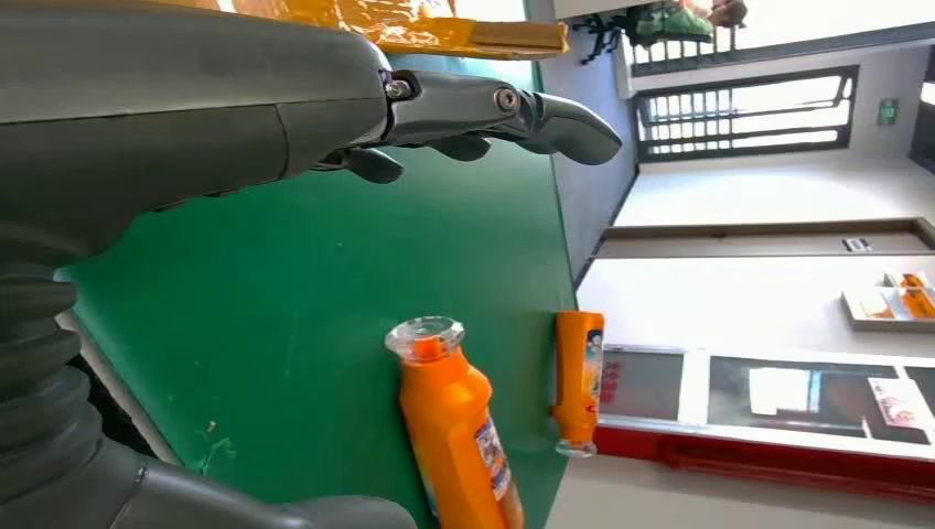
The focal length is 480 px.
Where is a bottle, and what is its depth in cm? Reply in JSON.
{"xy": [579, 325], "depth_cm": 65.9}
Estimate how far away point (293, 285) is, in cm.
32.1
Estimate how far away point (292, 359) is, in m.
0.319
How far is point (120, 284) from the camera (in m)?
0.229
